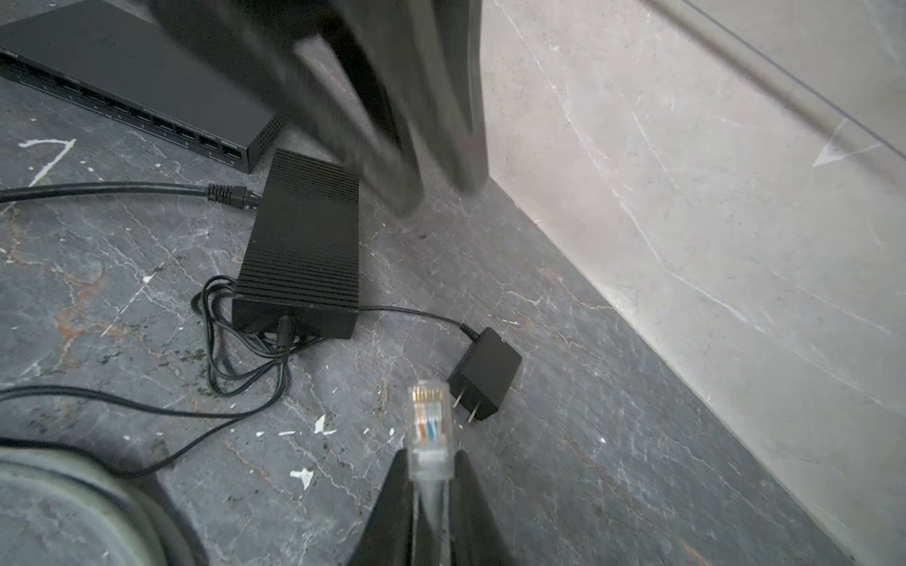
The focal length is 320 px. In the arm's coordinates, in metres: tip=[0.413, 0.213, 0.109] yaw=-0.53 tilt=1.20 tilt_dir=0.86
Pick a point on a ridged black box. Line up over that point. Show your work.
Ridged black box: pixel (303, 245)
Going straight down, the gripper lands at: (347, 508)
Error right in the image ≈ -0.057 m
Error up in the image ≈ 0.127 m
Image right, in the arm's axes = (cos(yaw), sin(yaw)) = (cos(-0.53), sin(-0.53)) = (0.863, -0.506)
Image up, in the arm's axes = (-sin(yaw), cos(yaw)) = (0.506, 0.863)
Move = error right · image right + error up · image up = -0.057 · (0.863, -0.506) + 0.127 · (0.506, 0.863) = (0.015, 0.138) m
Goal = tip + move = (0.413, 0.213) + (0.015, 0.138) = (0.428, 0.351) m
Length of the move = √(0.015² + 0.138²) = 0.139 m
Already lined up (within 0.02 m)? 0.139 ≥ 0.02, so no
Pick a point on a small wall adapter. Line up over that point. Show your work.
Small wall adapter: pixel (485, 375)
Going straight down, the gripper lands at: (347, 508)
Error right in the image ≈ 0.075 m
Error up in the image ≈ 0.070 m
Image right, in the arm's axes = (cos(yaw), sin(yaw)) = (cos(-0.53), sin(-0.53)) = (0.863, -0.506)
Image up, in the arm's axes = (-sin(yaw), cos(yaw)) = (0.506, 0.863)
Move = error right · image right + error up · image up = 0.075 · (0.863, -0.506) + 0.070 · (0.506, 0.863) = (0.100, 0.022) m
Goal = tip + move = (0.413, 0.213) + (0.100, 0.022) = (0.513, 0.235) m
Length of the move = √(0.100² + 0.022²) = 0.102 m
Already lined up (within 0.02 m)? 0.102 ≥ 0.02, so no
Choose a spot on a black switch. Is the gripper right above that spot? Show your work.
Black switch: pixel (146, 93)
Going straight down, the gripper lands at: (347, 508)
Error right in the image ≈ -0.188 m
Error up in the image ≈ 0.226 m
Image right, in the arm's axes = (cos(yaw), sin(yaw)) = (cos(-0.53), sin(-0.53)) = (0.863, -0.506)
Image up, in the arm's axes = (-sin(yaw), cos(yaw)) = (0.506, 0.863)
Move = error right · image right + error up · image up = -0.188 · (0.863, -0.506) + 0.226 · (0.506, 0.863) = (-0.048, 0.290) m
Goal = tip + move = (0.413, 0.213) + (-0.048, 0.290) = (0.365, 0.503) m
Length of the move = √((-0.048)² + 0.290²) = 0.294 m
Lined up (within 0.02 m)? 0.294 ≥ 0.02, so no
